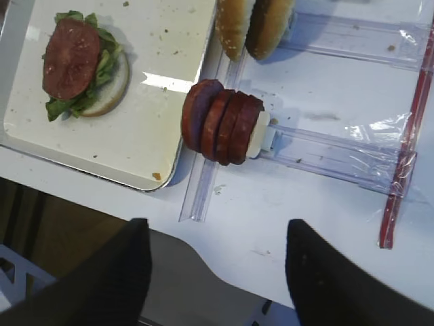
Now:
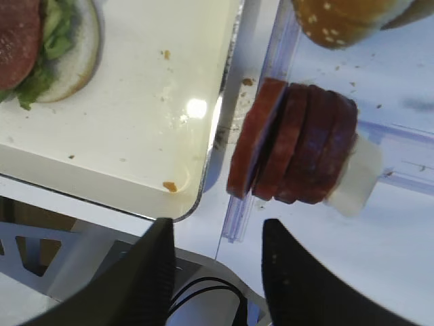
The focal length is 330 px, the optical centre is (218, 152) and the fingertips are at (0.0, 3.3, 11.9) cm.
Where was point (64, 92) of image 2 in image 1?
[100, 107]
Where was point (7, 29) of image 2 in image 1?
[78, 65]
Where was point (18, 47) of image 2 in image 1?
[82, 74]
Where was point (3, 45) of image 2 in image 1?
[73, 73]
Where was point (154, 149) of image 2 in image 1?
[149, 149]
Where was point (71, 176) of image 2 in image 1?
[92, 169]
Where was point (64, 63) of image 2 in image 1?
[104, 91]
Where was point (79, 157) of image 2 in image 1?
[99, 157]
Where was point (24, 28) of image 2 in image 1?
[88, 64]
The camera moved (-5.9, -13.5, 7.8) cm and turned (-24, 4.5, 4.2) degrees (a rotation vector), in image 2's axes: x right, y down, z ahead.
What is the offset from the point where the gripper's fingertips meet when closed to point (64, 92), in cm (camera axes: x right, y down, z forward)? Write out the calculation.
Match in image 1: (100, 107)
Lens distortion: small
Corrected for the turn = (100, 107) rotated by (24, -4.5, -4.2) degrees = (38, -45)
Parallax in y = -45 - 92 = -137 px
Pixels from centre = -45 - 152 = -197 px
Depth = (focal length × move down - pixels from centre × move ahead) / parallax = (330 × (-13.5) - (-197) × 7.8) / (-137) = (-4455 - (-1536.6)) / (-137) = -2918.4 / (-137) = 21.3 cm
Right of the camera = (x - centre x) × depth / focal length = (64 - 218) × 21.3 / 330 = -9.9 cm
Down from the camera = (y - centre y) × depth / focal length = (92 - 152) × 21.3 / 330 = -3.9 cm
From the fingertips = (right, down, depth) - fingertips = (-9.9, -3.9, 21.3) - (0.0, 3.3, 11.9) = (-9.9, -7.2, 9.4) cm
Between the fingers? no
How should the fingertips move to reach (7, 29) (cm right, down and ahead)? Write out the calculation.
Match in image 1: (78, 65)
Lens distortion: small
Corrected for the turn = (78, 65) rotated by (24, -4.5, -4.2) degrees = (-6, -106)
Parallax in y = -106 - 29 = -135 px
Pixels from centre = -106 - 152 = -258 px
Depth = (focal length × move down - pixels from centre × move ahead) / parallax = (330 × (-13.5) - (-258) × 7.8) / (-135) = (-4455 - (-2012.4)) / (-135) = -2442.6 / (-135) = 18.1 cm
Right of the camera = (x - centre x) × depth / focal length = (7 - 218) × 18.1 / 330 = -11.6 cm
Down from the camera = (y - centre y) × depth / focal length = (29 - 152) × 18.1 / 330 = -6.7 cm
From the fingertips = (right, down, depth) - fingertips = (-11.6, -6.7, 18.1) - (0.0, 3.3, 11.9) = (-11.6, -10.0, 6.2) cm
Between the fingers? no
